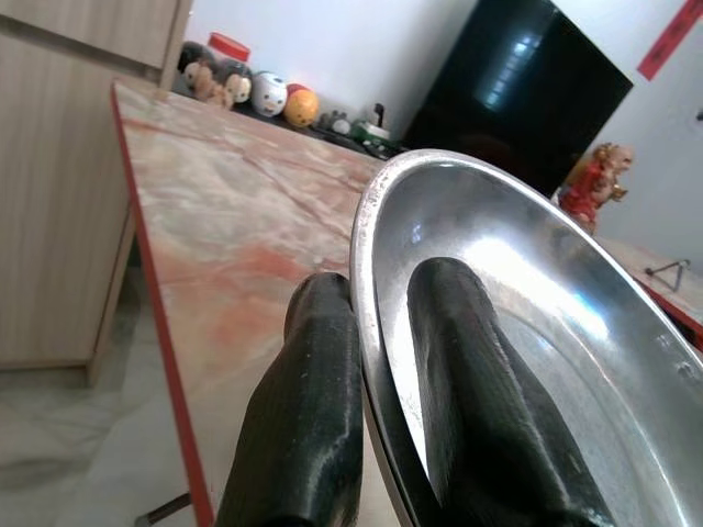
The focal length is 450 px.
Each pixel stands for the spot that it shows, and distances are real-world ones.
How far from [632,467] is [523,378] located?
15.2cm

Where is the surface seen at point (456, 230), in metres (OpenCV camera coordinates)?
(0.042, -0.013, 0.184)

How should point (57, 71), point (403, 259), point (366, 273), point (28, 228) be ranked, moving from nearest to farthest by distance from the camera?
1. point (366, 273)
2. point (403, 259)
3. point (57, 71)
4. point (28, 228)

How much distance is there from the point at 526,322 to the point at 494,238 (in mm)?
40

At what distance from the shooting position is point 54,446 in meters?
0.835

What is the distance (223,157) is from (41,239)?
1.548 feet

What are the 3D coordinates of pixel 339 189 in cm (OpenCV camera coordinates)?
(-1.9, -9.3, 56.7)

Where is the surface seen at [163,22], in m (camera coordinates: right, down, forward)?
(-0.267, -0.334, 0.614)

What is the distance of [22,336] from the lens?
0.826 meters

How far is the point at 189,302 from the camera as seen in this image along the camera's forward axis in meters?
0.273

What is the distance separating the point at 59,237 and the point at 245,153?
0.449 m

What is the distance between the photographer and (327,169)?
614 millimetres

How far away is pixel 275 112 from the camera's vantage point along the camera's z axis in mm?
1245

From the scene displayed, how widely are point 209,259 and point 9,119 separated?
1.683ft

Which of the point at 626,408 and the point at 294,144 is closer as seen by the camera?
the point at 626,408

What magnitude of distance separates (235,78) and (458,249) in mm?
1091

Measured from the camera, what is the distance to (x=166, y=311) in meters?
0.259

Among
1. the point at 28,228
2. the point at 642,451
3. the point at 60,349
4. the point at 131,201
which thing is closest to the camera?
the point at 642,451

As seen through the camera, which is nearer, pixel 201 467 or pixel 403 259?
pixel 403 259

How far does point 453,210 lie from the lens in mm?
179

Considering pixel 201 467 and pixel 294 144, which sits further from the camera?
pixel 294 144

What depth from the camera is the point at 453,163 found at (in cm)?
16.6

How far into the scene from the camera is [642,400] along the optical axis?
0.643 ft
